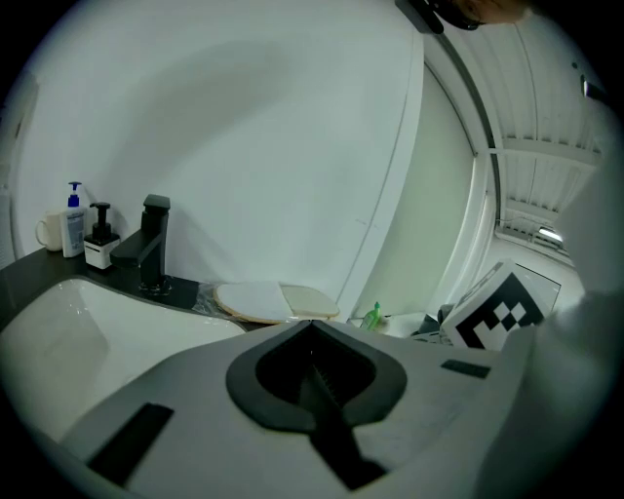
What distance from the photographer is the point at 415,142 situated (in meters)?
0.601

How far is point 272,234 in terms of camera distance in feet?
1.103

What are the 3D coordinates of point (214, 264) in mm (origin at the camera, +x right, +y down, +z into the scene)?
(-227, 36, 305)

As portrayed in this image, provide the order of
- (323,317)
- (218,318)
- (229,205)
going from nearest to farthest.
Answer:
(218,318), (229,205), (323,317)

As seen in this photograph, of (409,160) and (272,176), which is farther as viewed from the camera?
(409,160)

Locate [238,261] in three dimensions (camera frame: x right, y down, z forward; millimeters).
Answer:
(-173, 30, 325)

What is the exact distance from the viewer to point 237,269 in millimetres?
329

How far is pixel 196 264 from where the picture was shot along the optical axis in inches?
11.35

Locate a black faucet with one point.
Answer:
[152,244]

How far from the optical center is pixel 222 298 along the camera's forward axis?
26.3cm

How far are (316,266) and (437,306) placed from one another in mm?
1763

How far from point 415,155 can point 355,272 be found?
2.441ft

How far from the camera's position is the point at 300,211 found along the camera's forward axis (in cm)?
34.3

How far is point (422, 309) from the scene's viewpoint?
4.205ft

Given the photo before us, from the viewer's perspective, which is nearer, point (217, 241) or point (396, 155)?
point (217, 241)

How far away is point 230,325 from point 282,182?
1.029 feet

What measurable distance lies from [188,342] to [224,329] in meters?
0.074

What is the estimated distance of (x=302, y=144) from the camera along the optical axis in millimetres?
294
